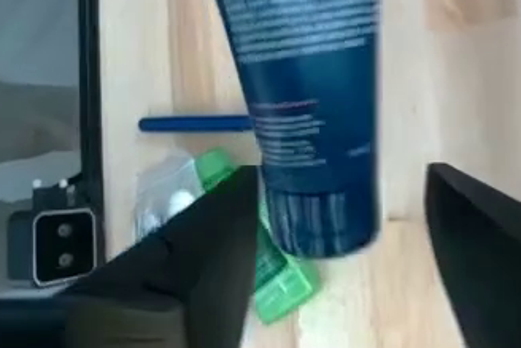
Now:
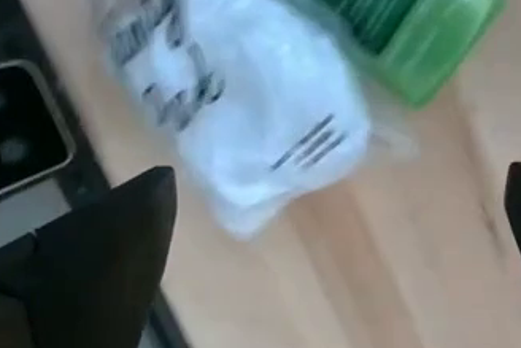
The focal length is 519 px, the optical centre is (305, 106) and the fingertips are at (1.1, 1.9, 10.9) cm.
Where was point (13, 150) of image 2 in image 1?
[65, 260]
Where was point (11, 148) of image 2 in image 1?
[65, 259]
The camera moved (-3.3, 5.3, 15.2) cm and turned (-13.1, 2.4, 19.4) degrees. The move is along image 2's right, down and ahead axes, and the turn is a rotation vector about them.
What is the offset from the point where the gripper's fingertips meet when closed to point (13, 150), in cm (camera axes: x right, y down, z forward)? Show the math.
In image 1: (65, 260)
Lens distortion: small
With the camera's turn undone = (65, 260) rotated by (13.1, -2.4, -19.4) degrees = (96, 211)
Shift in x = 96 - 13 = 83 px
Pixels from centre = 96 - 305 = -209 px
Depth = (focal length * move right - pixels from centre * move ahead) / shift = (519 * (-3.3) - (-209) * 15.2) / 83 = (-1712.7 - (-3176.8)) / 83 = 1464.1 / 83 = 17.6 cm
Right of the camera = (x - centre x) * depth / focal length = (13 - 305) * 17.6 / 519 = -9.9 cm
Down from the camera = (y - centre y) * depth / focal length = (150 - 106) * 17.6 / 519 = 1.5 cm
Offset = (right, down, depth) - fingertips = (-9.9, 1.5, 17.6) - (1.1, 1.9, 10.9) = (-11.0, -0.4, 6.7) cm
Between the fingers? no
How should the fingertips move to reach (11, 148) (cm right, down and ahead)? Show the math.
In image 1: (65, 259)
Lens distortion: small
With the camera's turn undone = (65, 259) rotated by (13.1, -2.4, -19.4) degrees = (96, 211)
Shift in x = 96 - 11 = 85 px
Pixels from centre = 96 - 305 = -209 px
Depth = (focal length * move right - pixels from centre * move ahead) / shift = (519 * (-3.3) - (-209) * 15.2) / 85 = (-1712.7 - (-3176.8)) / 85 = 1464.1 / 85 = 17.2 cm
Right of the camera = (x - centre x) * depth / focal length = (11 - 305) * 17.2 / 519 = -9.7 cm
Down from the camera = (y - centre y) * depth / focal length = (148 - 106) * 17.2 / 519 = 1.4 cm
Offset = (right, down, depth) - fingertips = (-9.7, 1.4, 17.2) - (1.1, 1.9, 10.9) = (-10.8, -0.5, 6.3) cm
Between the fingers? no
